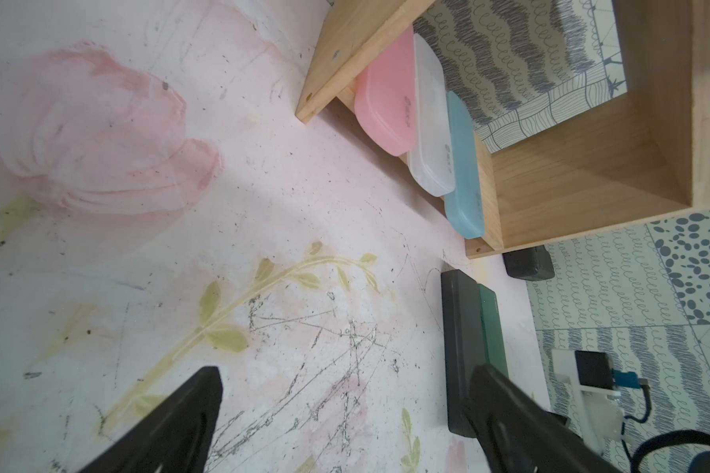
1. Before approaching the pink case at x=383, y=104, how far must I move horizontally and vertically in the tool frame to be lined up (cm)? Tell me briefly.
The gripper should go 3.5 cm right and 7.4 cm up.
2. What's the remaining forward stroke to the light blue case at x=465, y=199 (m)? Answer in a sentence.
The fingertips would come level with the light blue case at x=465, y=199 after a forward move of 0.248 m.
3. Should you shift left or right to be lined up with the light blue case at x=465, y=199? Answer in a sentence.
To grasp the light blue case at x=465, y=199, the jaws have to slide right.
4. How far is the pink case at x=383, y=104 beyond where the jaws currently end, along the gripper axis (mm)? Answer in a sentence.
The pink case at x=383, y=104 lies ahead of the gripper tips, along the gripper axis, by 206 mm.
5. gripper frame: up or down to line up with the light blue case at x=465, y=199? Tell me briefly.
Shift down.
